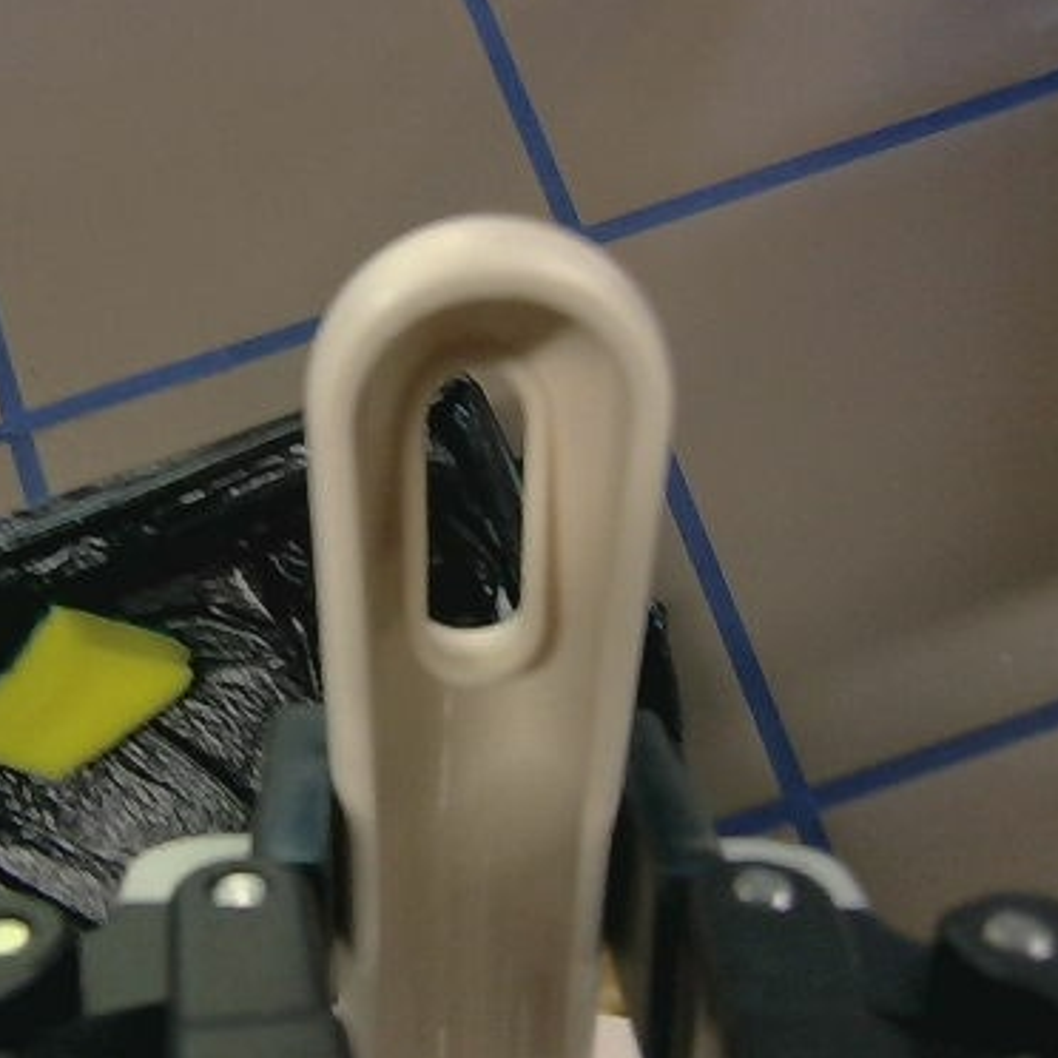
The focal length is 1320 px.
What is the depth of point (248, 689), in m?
0.470
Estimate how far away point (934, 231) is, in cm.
54.2
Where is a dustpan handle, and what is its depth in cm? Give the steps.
Position in the image: (476, 740)
Edges: (328, 695), (632, 695)
Apparent span = 632 - 328 = 304 px
Real span: about 2.9 cm
Distance = focal length * real span / apparent span = 1320 * 2.9 / 304 = 12.6 cm
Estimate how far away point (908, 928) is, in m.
0.467
